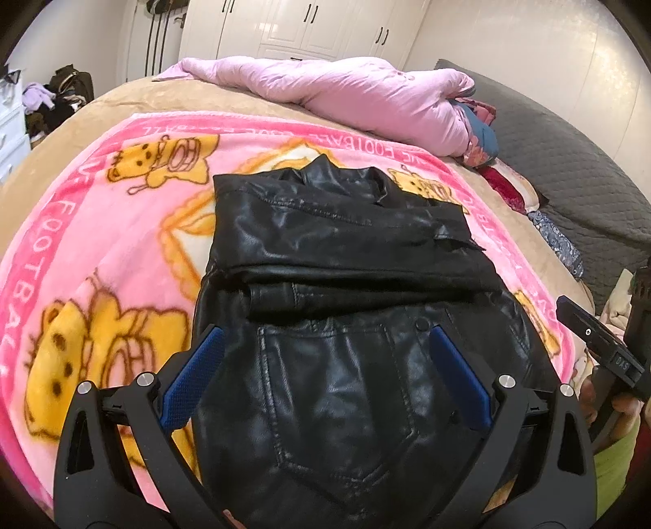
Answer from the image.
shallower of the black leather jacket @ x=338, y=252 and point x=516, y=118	black leather jacket @ x=338, y=252
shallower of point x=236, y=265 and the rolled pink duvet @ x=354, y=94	point x=236, y=265
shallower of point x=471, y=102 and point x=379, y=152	point x=379, y=152
